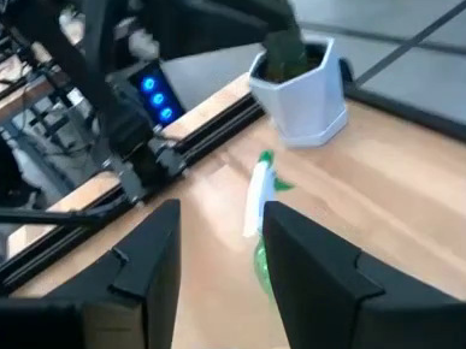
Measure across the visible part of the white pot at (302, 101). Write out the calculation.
True size ≈ 12.5 cm
Edges: (264, 108), (341, 81)
Size in pixels = √((341 - 264)² + (108 - 81)²) = 82 px
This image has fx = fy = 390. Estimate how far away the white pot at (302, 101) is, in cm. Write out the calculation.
Depth = focal length · true size / size in pixels = 390 · 12.5 / 82 = 59.5 cm
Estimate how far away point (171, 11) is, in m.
0.277
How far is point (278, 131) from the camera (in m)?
0.672
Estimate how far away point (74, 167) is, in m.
2.523
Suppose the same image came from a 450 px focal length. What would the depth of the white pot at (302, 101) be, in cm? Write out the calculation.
Depth = focal length · true size / size in pixels = 450 · 12.5 / 82 = 68.6 cm
